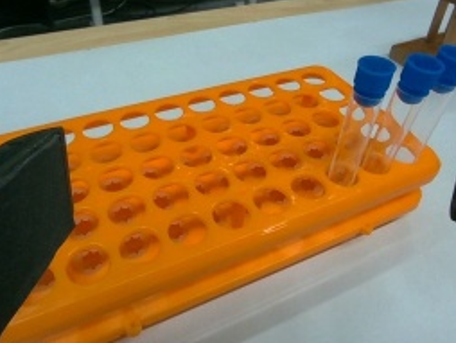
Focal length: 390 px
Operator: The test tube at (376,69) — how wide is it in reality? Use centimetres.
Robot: 1.4
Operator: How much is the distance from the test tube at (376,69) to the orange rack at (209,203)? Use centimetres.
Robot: 9.9
